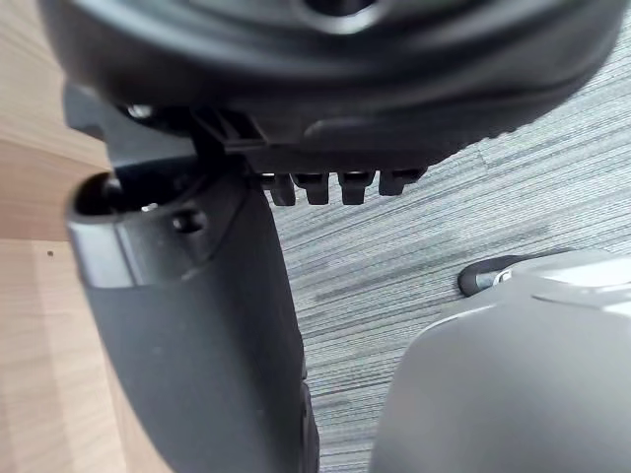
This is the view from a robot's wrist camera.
Prompt: Distance from camera to the spot at (425, 154): does it exceed 3.9cm?
Response: Yes.

Prompt: Distance from camera to the spot at (250, 375): does it exceed 8cm?
Response: No.

Prompt: Distance from camera to the spot at (335, 165): does it exceed 20cm?
Response: No.

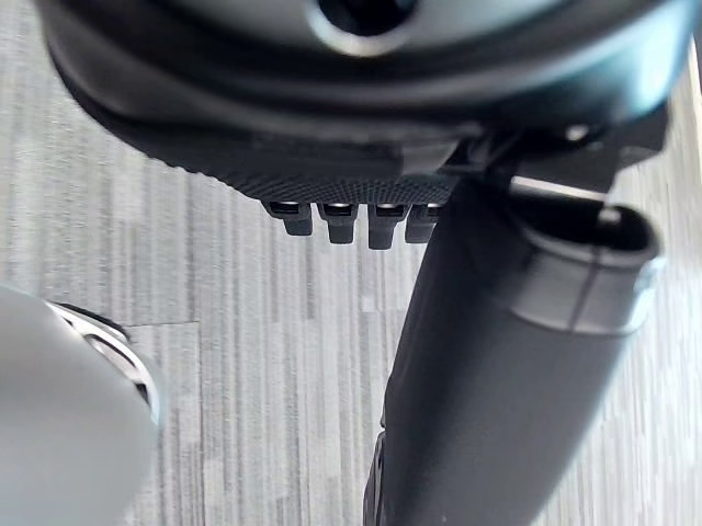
Prompt: Distance from camera to the spot at (637, 133): does it exceed 2cm?
Response: Yes.

Prompt: Distance from camera to the spot at (12, 173): does it exceed 20cm?
Response: Yes.

Prompt: Distance from camera to the spot at (75, 171): does it exceed 28cm?
Response: Yes.

